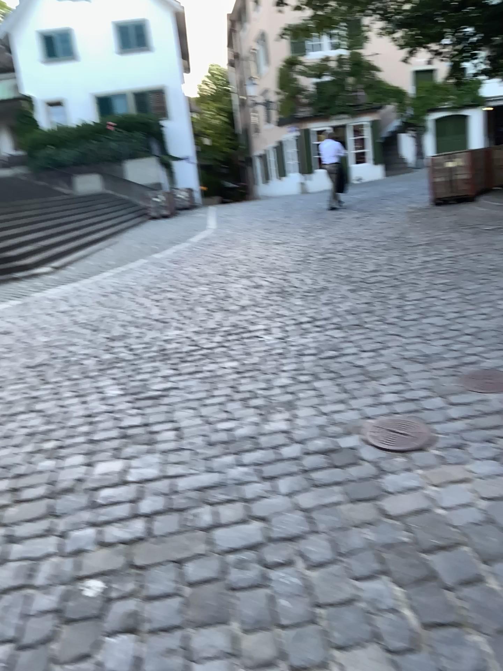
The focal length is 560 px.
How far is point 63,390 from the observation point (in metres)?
3.69

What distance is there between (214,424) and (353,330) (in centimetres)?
162

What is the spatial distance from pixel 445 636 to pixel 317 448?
1108 mm

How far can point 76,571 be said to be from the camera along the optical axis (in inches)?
75.3

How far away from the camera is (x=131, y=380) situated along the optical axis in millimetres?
3736

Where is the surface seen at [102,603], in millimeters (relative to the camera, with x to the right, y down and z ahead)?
(-468, 868, 1763)

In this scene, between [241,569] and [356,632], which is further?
[241,569]

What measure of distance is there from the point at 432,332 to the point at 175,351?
1864mm

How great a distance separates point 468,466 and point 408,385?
2.80 feet

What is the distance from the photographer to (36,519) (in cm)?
225

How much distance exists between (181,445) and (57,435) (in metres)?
0.76

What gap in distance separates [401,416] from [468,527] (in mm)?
851

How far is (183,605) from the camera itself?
1.71 metres

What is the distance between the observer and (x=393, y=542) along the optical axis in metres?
1.87

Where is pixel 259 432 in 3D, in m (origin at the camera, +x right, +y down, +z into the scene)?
(0.04, 0.52, 2.77)

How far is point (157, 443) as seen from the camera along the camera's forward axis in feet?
9.15

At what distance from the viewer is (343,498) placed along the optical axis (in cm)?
215

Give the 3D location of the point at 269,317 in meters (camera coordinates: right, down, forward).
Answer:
(0.17, -0.09, 4.78)

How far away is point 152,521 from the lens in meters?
2.14
